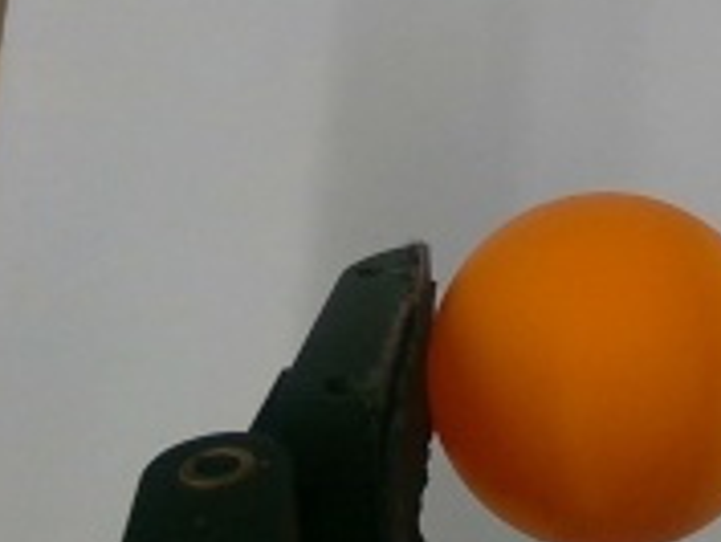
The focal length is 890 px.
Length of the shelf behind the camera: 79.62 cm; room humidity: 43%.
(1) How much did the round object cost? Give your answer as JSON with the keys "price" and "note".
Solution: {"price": null, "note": "The price can't be told from the photo."}
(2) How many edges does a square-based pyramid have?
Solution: A square-based pyramid has eight edges.
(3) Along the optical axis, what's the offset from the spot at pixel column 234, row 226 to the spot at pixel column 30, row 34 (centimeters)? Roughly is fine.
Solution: My estimate is 6 cm.
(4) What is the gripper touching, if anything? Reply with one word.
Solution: Ball
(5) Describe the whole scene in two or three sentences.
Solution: A dark gripper finger comes up from the bottom of the view, and a smooth orange ball sits against its right side. The ball is partly cut off by the right edge of the photo. Behind them is a plain, pale grey surface with some soft shadows.
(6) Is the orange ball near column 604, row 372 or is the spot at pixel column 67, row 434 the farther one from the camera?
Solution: The spot at pixel column 67, row 434 is more distant.
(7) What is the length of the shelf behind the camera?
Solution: 79.62 cm
